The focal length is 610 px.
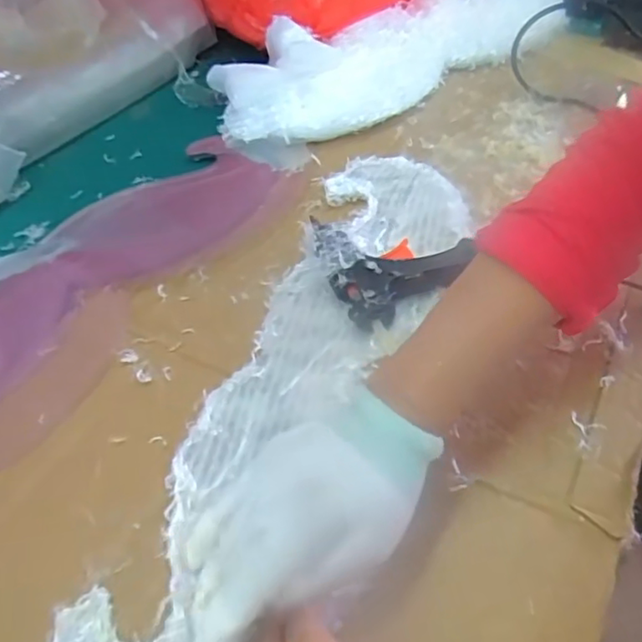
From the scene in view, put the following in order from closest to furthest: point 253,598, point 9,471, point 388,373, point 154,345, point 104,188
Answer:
point 253,598 < point 388,373 < point 9,471 < point 154,345 < point 104,188

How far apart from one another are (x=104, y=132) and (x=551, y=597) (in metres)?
0.616

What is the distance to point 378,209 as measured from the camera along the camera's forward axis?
0.522 meters

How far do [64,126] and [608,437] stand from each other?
60.6 centimetres

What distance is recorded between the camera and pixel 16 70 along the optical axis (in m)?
0.630

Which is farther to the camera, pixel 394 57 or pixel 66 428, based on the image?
pixel 394 57

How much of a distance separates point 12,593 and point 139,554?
67mm

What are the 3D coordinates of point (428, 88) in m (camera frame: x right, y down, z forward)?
(0.116, -0.250, 0.619)

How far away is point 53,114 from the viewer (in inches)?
25.41

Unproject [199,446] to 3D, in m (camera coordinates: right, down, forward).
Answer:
(-0.070, 0.073, 0.394)

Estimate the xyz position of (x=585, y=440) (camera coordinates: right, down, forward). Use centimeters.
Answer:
(15.7, 6.9, 35.4)

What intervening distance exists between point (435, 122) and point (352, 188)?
14.3 cm

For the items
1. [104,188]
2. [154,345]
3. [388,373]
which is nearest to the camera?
[388,373]

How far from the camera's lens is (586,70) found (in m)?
0.615

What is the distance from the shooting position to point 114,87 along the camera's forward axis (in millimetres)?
689

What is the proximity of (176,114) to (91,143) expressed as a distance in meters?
0.097

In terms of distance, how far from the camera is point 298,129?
0.586 metres

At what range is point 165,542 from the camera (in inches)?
14.02

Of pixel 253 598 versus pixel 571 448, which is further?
pixel 571 448

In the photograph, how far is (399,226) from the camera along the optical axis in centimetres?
50.3

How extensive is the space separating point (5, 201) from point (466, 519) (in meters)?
0.522

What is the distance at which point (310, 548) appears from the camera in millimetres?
278

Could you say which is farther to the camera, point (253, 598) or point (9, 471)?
point (9, 471)
